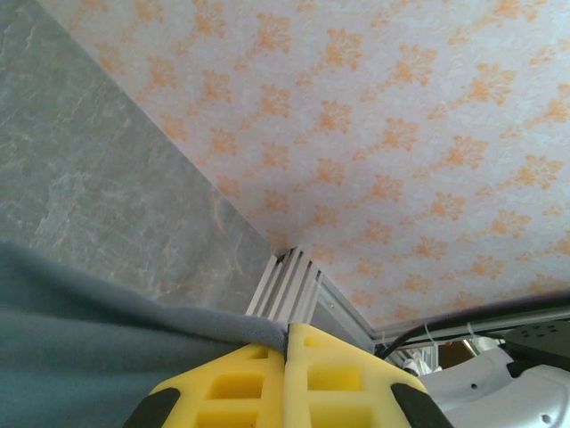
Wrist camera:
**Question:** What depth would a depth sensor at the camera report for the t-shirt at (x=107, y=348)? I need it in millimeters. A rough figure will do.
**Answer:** 179 millimetres

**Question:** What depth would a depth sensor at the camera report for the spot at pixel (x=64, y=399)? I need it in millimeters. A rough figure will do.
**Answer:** 175 millimetres

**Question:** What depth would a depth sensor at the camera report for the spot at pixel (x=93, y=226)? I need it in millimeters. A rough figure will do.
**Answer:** 419 millimetres

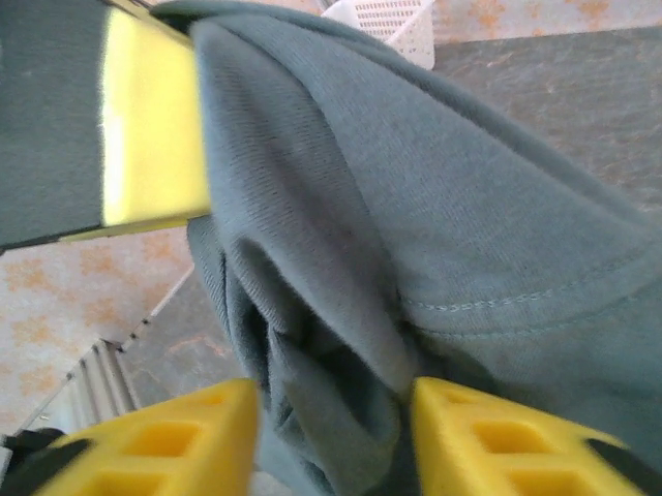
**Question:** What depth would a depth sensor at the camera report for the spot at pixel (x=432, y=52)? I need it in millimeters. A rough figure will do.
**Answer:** 595 millimetres

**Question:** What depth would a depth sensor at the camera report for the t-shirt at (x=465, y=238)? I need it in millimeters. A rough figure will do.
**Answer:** 77 millimetres

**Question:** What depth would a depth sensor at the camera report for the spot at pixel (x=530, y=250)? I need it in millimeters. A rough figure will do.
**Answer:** 76 millimetres

